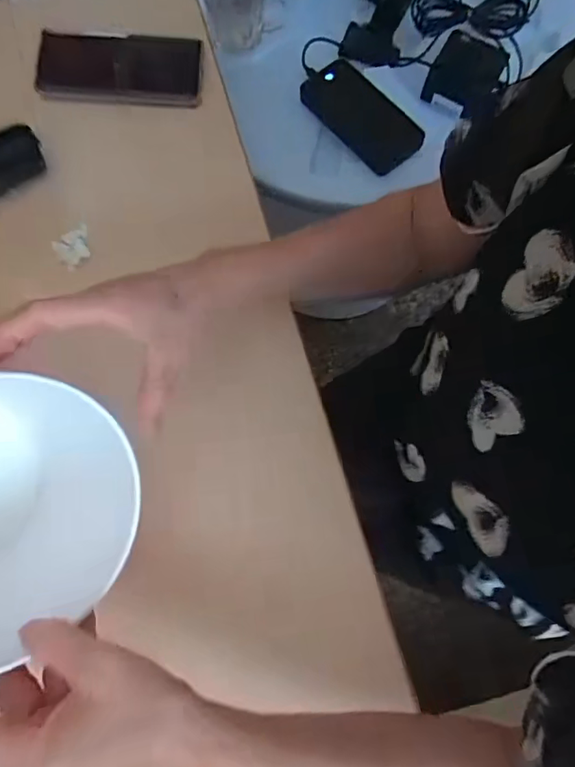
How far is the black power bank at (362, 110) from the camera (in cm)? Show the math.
Edges: (311, 72), (406, 160)
Real size ≈ 16.1 cm
Size in pixels = √((406 - 311)² + (160 - 72)²) = 129 px
Focal length ≈ 500 px
Depth = focal length · real size / size in pixels = 500 · 16.1 / 129 = 62.4 cm
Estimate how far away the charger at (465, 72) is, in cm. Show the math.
Edges: (490, 43), (463, 115)
Real size ≈ 9.5 cm
Size in pixels = √((490 - 463)² + (115 - 43)²) = 77 px
Depth = focal length · real size / size in pixels = 500 · 9.5 / 77 = 61.7 cm
